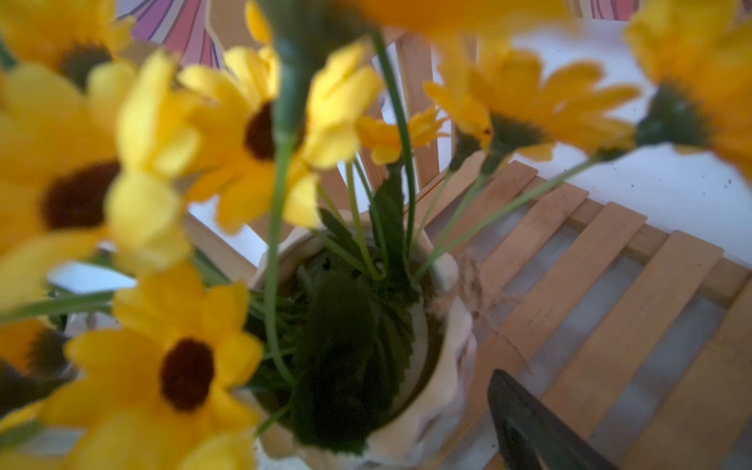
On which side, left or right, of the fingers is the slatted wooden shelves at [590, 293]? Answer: Right
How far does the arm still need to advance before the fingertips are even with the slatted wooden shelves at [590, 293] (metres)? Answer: 0.058 metres
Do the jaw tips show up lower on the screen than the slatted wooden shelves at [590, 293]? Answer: Yes
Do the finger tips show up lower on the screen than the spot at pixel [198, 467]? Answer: No
